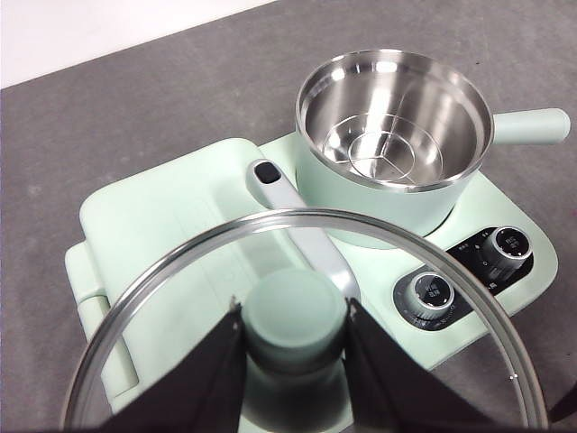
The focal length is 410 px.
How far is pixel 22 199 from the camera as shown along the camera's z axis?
1.478ft

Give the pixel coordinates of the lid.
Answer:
(172, 271)

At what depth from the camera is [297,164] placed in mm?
361

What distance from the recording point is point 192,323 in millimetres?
287

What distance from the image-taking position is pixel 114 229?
32.9cm

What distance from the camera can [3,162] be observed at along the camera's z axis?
48.0 cm

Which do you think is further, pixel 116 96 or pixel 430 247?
pixel 116 96

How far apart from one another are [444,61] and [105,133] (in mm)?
474

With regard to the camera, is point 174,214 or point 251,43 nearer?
point 174,214

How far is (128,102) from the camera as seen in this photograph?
53.8 centimetres

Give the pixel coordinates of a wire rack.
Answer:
(383, 153)

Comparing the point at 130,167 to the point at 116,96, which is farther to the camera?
the point at 116,96

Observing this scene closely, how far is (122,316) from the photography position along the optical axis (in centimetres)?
15.5

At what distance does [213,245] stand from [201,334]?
0.134 metres

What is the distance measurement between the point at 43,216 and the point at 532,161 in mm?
556

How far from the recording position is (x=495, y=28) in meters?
0.639

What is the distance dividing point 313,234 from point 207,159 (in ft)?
0.473

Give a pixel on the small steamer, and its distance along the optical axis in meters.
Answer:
(392, 136), 0.389 meters

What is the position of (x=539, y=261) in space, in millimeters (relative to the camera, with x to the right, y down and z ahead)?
(209, 38, 353)

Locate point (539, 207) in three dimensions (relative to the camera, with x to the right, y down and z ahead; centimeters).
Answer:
(26.8, -1.1, 45.3)
